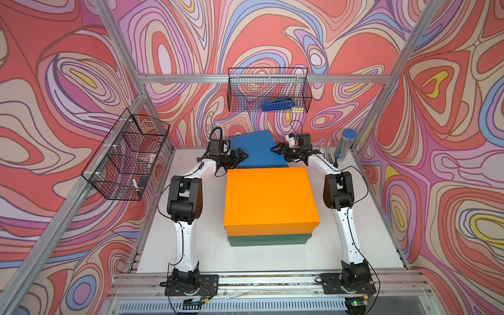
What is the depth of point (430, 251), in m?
0.727
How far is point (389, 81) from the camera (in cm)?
90.9
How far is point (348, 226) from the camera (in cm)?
68.0
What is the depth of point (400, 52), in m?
0.838
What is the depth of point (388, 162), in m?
0.948
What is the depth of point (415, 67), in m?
0.807
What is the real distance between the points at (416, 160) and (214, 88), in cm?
95.8
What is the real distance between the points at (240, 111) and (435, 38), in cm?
84.9
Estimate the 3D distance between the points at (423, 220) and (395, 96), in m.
0.566
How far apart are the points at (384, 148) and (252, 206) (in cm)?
76.0
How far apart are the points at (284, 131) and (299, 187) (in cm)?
51.0
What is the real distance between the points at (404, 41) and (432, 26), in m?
0.093
